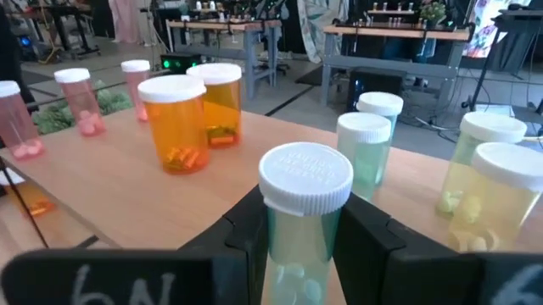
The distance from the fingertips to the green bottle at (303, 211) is 1.2 inches.
